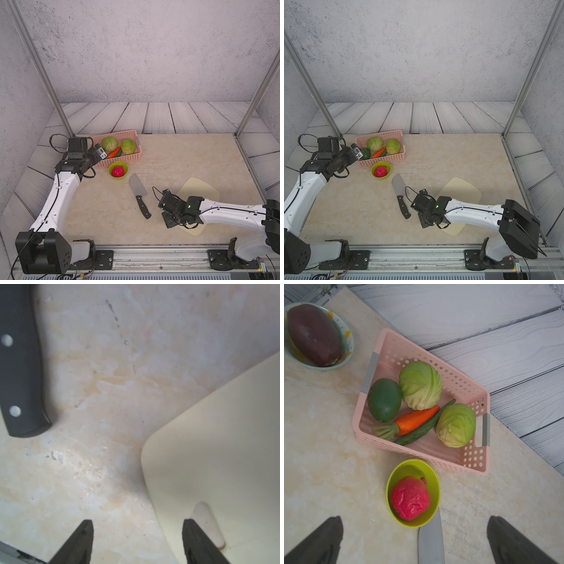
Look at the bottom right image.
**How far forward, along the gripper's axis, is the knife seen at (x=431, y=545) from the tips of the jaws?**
approximately 12.5 cm

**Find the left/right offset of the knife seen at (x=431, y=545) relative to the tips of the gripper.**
right 4.4 cm

